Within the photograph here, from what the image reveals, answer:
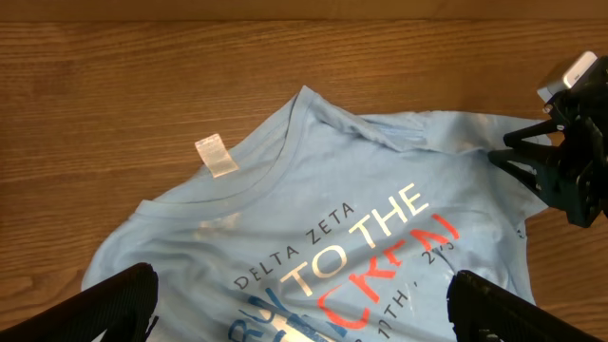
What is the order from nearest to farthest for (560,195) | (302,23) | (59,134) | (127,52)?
(560,195), (59,134), (127,52), (302,23)

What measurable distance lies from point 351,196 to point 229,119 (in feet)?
0.51

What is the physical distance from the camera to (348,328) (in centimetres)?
30.5

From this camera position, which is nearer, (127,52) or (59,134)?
(59,134)

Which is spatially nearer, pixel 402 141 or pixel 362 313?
pixel 362 313

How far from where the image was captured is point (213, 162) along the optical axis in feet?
1.05

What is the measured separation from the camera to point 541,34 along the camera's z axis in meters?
0.44

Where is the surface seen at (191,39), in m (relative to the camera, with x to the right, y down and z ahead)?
(-0.127, -0.149, 0.346)

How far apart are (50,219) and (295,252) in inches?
9.18

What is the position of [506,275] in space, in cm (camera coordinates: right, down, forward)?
(23.2, 11.8, 35.1)

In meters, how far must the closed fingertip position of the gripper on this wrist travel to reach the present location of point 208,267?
0.23

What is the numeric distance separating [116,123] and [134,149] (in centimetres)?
3.3

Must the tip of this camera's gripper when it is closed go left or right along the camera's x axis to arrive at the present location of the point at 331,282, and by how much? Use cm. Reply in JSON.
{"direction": "right", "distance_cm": 2.8}

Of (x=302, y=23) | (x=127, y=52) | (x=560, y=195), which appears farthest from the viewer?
(x=302, y=23)

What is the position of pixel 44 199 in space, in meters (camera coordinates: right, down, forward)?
(-0.245, 0.025, 0.288)

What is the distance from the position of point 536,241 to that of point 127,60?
20.27 inches

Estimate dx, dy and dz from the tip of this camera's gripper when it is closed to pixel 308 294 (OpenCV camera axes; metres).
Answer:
(0.005, 0.089, 0.214)

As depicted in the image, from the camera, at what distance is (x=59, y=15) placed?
317 millimetres

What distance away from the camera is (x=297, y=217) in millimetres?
323

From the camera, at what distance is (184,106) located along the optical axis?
32.9 centimetres

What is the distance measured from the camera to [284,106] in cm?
34.6

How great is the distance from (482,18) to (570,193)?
284 mm

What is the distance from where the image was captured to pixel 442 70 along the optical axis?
397mm

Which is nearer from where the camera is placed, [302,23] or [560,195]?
[560,195]

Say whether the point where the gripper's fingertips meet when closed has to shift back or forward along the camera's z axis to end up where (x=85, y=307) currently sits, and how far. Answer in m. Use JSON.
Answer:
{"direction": "back", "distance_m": 0.030}

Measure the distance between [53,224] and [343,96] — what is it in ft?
1.06

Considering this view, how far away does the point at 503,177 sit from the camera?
0.38 meters
